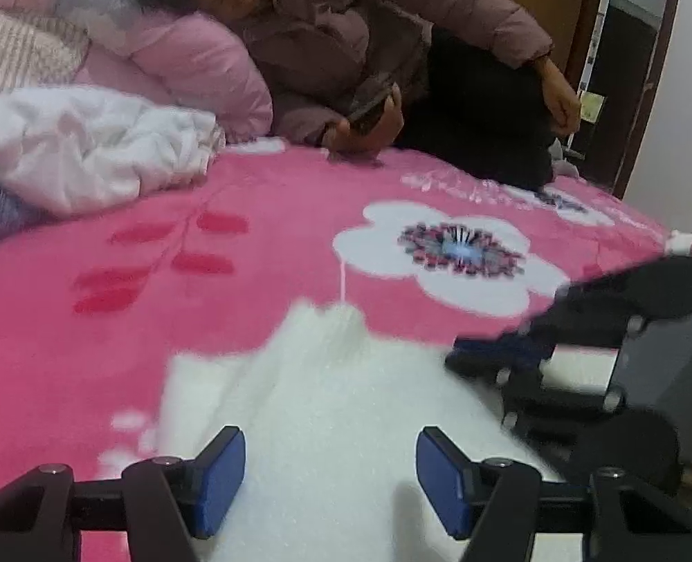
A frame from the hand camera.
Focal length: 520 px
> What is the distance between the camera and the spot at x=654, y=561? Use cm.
about 5.5 cm
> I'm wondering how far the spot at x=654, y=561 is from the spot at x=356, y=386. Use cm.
about 16.8 cm
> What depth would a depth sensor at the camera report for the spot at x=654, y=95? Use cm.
about 184.8 cm
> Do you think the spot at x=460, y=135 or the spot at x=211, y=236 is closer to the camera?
the spot at x=211, y=236
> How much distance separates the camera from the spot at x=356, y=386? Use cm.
about 21.8 cm
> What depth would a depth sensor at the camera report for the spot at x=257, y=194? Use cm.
about 52.4 cm
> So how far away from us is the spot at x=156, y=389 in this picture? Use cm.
about 22.6 cm
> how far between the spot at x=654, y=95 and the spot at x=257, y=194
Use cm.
about 208.3 cm
